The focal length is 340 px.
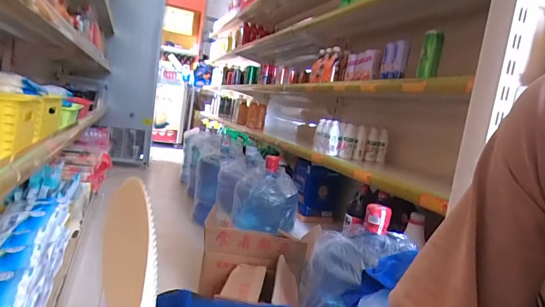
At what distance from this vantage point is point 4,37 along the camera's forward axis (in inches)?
62.34

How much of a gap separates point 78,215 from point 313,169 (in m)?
1.07

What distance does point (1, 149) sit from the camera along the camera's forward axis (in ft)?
1.98

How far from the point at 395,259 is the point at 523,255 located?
0.44 meters

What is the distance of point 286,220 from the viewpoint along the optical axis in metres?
1.40

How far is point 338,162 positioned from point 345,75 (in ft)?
1.27

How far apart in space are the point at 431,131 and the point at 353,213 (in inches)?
23.89

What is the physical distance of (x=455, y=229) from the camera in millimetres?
283

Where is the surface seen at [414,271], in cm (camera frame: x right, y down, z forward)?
(12.9, 10.7, 30.6)

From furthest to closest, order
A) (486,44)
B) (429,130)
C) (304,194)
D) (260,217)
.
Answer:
(304,194) → (429,130) → (260,217) → (486,44)

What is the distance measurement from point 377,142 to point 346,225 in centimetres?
43.1

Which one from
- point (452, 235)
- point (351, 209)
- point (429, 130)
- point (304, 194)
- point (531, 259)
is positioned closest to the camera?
point (531, 259)

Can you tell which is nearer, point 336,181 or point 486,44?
point 486,44

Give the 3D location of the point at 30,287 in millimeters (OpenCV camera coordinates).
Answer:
(-430, 238, 597)

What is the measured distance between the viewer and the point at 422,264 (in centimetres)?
30.1

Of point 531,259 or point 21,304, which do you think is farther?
point 21,304

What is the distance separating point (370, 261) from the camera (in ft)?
2.42

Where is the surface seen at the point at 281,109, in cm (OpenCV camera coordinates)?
(8.0, -38.7, 295.1)

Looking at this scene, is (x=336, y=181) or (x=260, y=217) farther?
(x=336, y=181)

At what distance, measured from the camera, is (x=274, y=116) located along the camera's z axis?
291.5 centimetres

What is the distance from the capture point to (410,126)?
58.92 inches

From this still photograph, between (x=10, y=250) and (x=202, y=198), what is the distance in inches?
49.91

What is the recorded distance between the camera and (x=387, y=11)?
1.19 meters
